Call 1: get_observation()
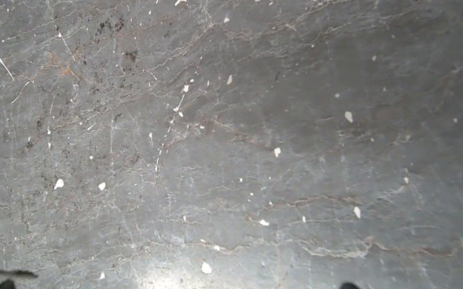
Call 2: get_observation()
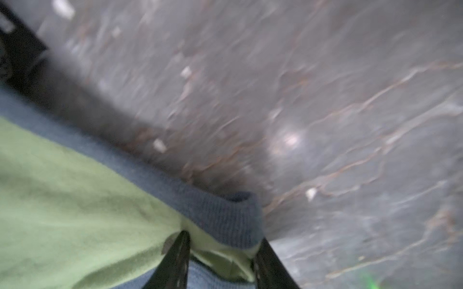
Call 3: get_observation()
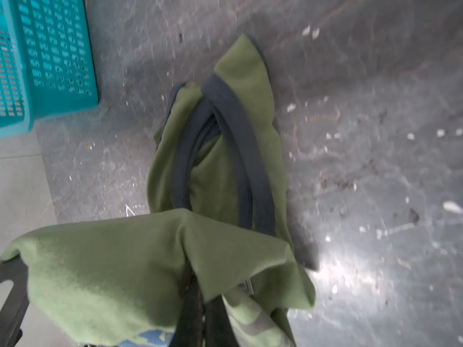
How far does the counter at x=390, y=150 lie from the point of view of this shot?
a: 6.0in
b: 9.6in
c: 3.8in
a
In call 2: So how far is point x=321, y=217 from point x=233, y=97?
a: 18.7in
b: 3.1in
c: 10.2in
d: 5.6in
b
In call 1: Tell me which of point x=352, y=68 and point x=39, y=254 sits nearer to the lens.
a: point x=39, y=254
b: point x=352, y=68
b
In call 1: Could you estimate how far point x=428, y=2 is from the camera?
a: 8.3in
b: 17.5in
a
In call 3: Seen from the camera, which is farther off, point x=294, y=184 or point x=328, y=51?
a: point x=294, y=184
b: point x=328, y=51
a
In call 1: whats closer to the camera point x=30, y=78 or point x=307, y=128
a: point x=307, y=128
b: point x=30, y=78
a
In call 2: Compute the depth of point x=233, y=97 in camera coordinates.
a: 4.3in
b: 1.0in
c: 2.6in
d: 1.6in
c
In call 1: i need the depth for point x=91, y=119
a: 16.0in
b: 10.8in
b
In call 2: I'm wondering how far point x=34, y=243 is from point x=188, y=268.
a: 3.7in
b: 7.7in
a
